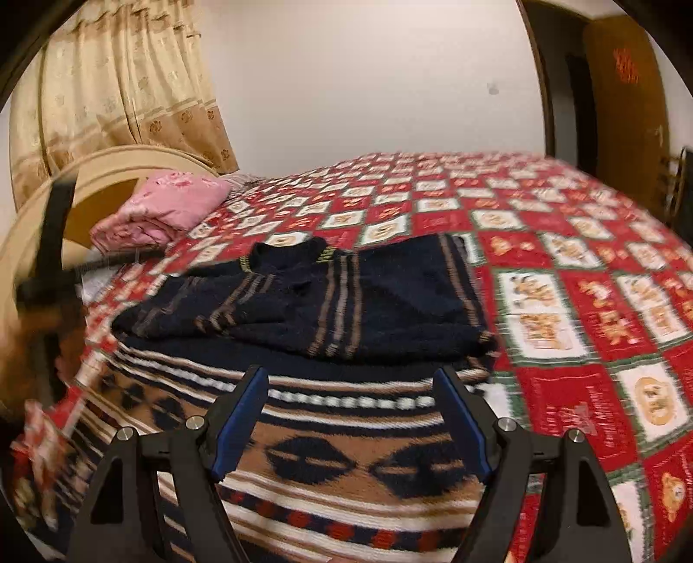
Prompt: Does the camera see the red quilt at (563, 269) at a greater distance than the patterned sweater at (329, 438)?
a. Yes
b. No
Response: a.

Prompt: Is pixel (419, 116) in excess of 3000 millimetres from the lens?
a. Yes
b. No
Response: b.

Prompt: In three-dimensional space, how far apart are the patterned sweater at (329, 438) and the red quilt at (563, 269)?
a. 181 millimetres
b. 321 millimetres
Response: b.

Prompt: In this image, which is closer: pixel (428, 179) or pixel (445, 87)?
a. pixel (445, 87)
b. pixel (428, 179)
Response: b.

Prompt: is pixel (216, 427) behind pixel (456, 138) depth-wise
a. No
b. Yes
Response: a.

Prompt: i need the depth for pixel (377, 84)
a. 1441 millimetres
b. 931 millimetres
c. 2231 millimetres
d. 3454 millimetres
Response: a.

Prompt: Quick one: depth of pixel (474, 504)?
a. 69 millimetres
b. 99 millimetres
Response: b.

